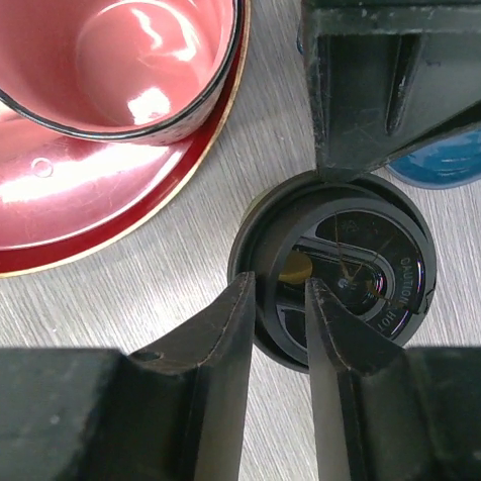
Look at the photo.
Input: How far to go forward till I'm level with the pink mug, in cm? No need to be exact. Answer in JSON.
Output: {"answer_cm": 14}
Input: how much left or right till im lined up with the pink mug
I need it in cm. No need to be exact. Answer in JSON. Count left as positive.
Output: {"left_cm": 9}
